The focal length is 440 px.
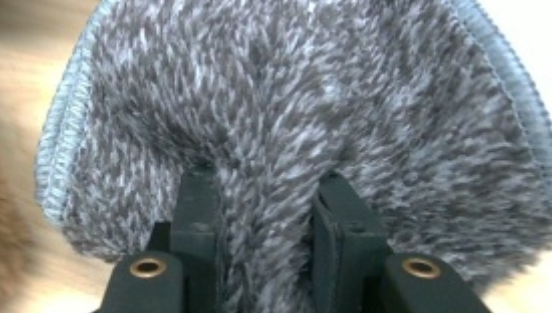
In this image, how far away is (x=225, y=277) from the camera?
86 mm

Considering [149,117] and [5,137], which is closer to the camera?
[149,117]

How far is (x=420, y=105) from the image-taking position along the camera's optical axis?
0.098m

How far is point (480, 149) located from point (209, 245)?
0.059 meters

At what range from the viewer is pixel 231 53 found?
0.093m

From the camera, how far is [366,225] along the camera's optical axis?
78mm

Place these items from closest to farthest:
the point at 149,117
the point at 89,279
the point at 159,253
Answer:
the point at 159,253
the point at 149,117
the point at 89,279

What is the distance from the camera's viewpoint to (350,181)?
0.322ft

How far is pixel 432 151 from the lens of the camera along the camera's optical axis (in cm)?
9.8

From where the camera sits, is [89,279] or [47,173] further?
[89,279]

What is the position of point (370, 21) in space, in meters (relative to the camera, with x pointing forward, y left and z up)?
(0.100, -0.020, 0.030)

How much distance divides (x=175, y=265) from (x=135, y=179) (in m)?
0.031

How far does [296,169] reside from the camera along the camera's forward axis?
0.090m

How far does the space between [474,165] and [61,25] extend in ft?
0.447

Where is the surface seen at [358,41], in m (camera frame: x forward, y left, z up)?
(0.098, -0.017, 0.025)

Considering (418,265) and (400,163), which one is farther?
(400,163)

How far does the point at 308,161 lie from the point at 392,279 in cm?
3.0

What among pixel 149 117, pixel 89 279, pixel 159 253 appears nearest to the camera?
pixel 159 253

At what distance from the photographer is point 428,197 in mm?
98

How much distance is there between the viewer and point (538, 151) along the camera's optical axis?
92 millimetres

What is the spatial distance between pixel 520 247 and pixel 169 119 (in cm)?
7.9

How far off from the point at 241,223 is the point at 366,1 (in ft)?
0.184

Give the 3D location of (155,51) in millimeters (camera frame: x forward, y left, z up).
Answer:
(91, 26, 22)
